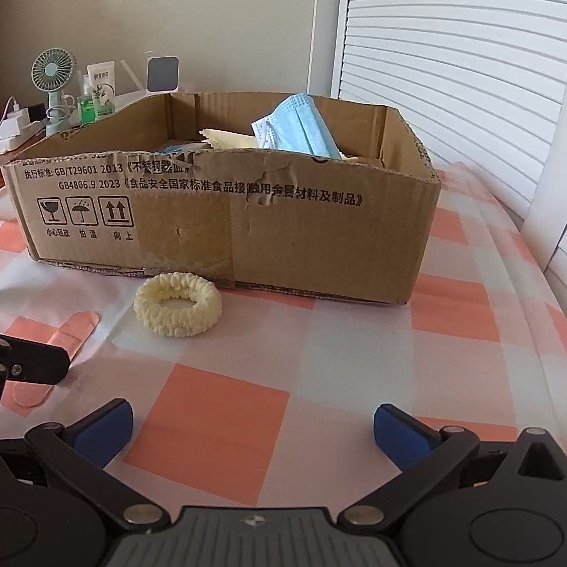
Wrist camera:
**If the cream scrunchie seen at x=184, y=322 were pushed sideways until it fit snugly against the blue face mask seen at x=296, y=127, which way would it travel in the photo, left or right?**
Right

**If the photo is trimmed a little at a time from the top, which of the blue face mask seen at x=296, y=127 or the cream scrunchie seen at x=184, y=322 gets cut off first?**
The blue face mask

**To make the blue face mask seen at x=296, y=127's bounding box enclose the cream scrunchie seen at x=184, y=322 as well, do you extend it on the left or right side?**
Left

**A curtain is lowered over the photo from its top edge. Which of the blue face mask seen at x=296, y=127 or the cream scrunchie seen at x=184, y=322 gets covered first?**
The blue face mask

